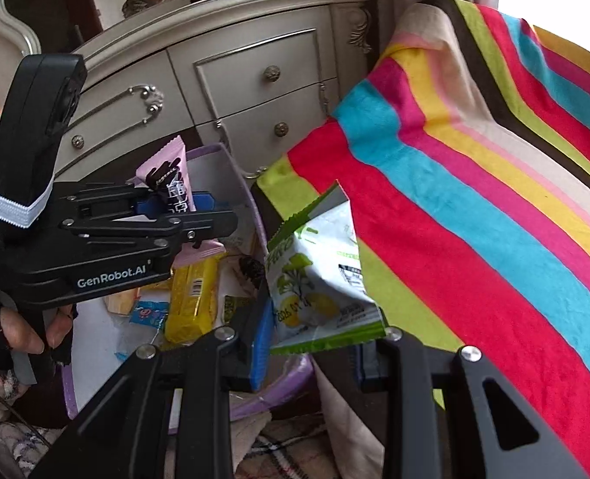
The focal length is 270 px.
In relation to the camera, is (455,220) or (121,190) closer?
(121,190)

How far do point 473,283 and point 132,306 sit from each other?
385 millimetres

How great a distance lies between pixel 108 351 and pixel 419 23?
0.559 meters

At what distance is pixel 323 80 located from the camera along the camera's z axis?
43.1 centimetres

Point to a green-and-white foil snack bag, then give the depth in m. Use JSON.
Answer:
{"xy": [321, 276], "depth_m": 0.088}

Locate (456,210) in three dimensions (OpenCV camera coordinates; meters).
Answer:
(0.149, -0.024, 0.214)

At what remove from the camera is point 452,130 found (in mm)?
288

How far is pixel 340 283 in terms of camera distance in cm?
8.7

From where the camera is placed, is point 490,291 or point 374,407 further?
point 490,291

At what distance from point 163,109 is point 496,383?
0.494m

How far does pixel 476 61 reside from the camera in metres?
0.246

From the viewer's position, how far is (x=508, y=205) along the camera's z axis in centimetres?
20.3

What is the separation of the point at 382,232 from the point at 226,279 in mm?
199

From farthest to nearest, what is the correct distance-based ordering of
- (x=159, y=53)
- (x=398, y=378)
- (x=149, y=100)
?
1. (x=149, y=100)
2. (x=159, y=53)
3. (x=398, y=378)

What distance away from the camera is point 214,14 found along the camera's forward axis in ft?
0.844

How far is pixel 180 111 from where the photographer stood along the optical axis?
381 millimetres

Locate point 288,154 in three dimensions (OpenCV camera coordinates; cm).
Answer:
(-0.8, -9.3, 28.3)

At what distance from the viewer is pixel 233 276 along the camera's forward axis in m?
0.326
